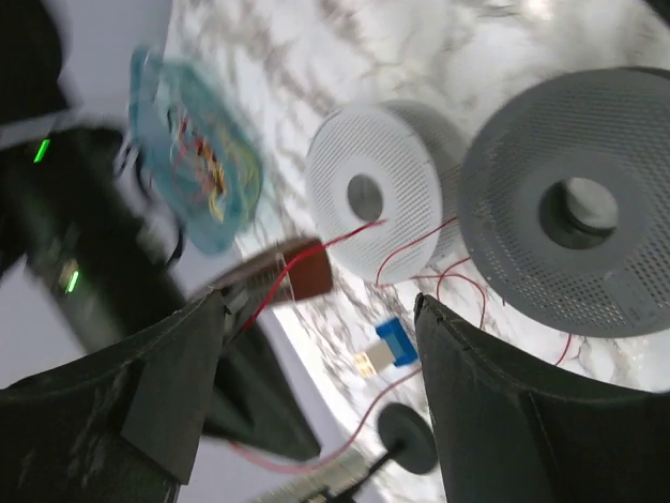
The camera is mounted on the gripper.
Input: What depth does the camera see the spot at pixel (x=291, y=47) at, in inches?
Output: That's 22.4 inches.
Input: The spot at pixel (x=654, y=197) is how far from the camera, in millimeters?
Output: 271 millimeters or so.
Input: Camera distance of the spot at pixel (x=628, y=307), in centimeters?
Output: Depth: 30.1 centimeters.
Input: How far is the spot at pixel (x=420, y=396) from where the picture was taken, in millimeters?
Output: Around 593 millimeters.
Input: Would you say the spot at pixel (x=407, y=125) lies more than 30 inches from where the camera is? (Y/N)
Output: N
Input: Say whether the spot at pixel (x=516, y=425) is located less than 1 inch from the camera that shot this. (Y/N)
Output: N
